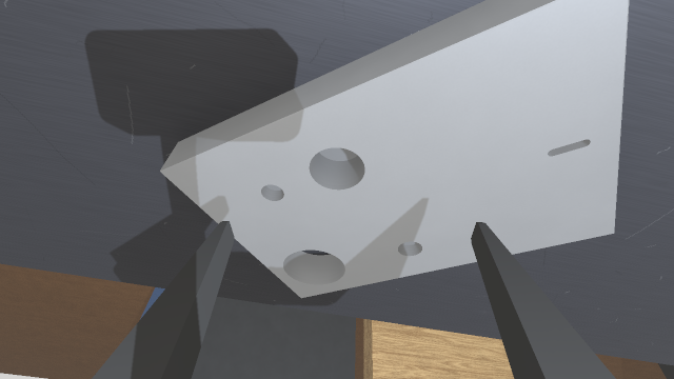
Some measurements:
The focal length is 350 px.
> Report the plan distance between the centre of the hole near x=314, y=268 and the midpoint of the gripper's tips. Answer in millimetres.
89 millimeters
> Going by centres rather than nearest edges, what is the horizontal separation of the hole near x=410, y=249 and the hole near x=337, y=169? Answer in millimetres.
74 millimeters
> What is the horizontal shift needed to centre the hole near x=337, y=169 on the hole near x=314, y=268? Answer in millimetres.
88 millimeters
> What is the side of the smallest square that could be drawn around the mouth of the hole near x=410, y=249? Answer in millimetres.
14 millimeters
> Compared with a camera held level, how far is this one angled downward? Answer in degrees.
45 degrees
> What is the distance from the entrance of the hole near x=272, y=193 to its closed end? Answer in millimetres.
8 millimeters
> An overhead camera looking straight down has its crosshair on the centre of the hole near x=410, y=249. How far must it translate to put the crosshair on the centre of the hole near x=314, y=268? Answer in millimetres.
64 millimeters
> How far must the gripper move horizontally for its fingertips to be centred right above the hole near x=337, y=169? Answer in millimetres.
8 millimeters
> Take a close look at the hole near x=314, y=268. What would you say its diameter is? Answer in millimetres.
41 millimeters
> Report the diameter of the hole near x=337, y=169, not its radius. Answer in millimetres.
27 millimeters
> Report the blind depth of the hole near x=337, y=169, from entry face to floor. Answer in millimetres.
22 millimeters
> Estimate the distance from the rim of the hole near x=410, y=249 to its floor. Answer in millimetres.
8 millimeters
